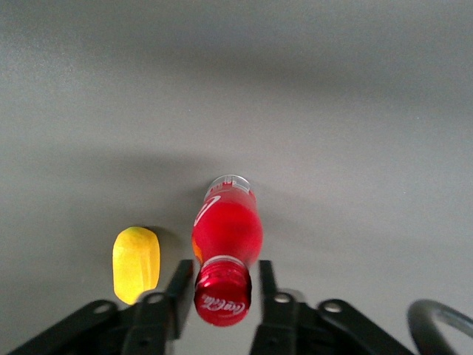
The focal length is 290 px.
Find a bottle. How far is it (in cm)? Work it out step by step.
Location: (227, 232)
Edge pixels: (194, 250), (260, 250)
Size in the image = 260 − 194 = 66 px
Physical size ≈ 4.1 cm
Depth = focal length × physical size / size in the image = 290 × 4.1 / 66 = 18.0 cm
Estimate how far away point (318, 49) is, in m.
0.279
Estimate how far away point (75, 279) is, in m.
0.314
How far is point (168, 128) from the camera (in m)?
0.287
